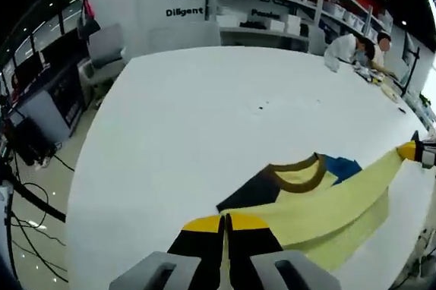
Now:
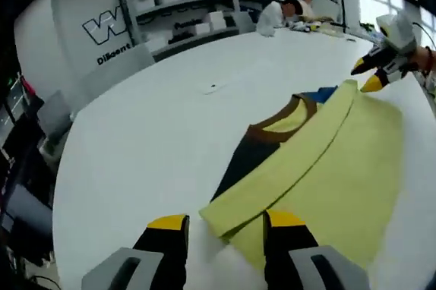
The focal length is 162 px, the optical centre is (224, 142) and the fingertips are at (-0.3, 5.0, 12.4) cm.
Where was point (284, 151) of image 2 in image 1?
[281, 208]
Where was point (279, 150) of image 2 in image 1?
[278, 203]
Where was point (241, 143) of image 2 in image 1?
[256, 175]
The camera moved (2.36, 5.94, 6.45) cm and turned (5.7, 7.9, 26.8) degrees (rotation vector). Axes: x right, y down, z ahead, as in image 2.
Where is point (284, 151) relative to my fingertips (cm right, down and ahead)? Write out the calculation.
Match in image 1: (281, 208)
Lens distortion: too large to triangulate
Depth by eye ≈ 17.0 cm
Right of the camera ≈ 6.7 cm
Down from the camera ≈ 1.0 cm
Offset = (right, down, depth) - fingertips = (6.7, 1.0, 17.0) - (-0.3, 5.0, 12.4) = (7.0, -4.0, 4.6) cm
Would the fingertips close on that exact spot? no
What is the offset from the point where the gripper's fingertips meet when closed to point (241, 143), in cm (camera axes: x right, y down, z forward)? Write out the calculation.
Match in image 1: (256, 175)
Lens distortion: small
Without the rotation = (256, 175) rotated by (-5.7, -7.9, -26.8) degrees = (249, 178)
Shift in y = 178 - 143 = 35 px
Pixels from centre = 178 - 142 = 36 px
Depth = (focal length · move down - pixels from centre · move ahead) / shift = (162 · 5.94 - 36 · 6.45) / 35 = (962.28 - 232.2) / 35 = 730.08 / 35 = 20.9 cm
Right of the camera = (x - centre x) · depth / focal length = (241 - 224) · 20.9 / 162 = 2.2 cm
Down from the camera = (y - centre y) · depth / focal length = (143 - 142) · 20.9 / 162 = 0.1 cm
Offset = (right, down, depth) - fingertips = (2.2, 0.1, 20.9) - (-0.3, 5.0, 12.4) = (2.5, -4.9, 8.5) cm
Would the fingertips close on that exact spot? no
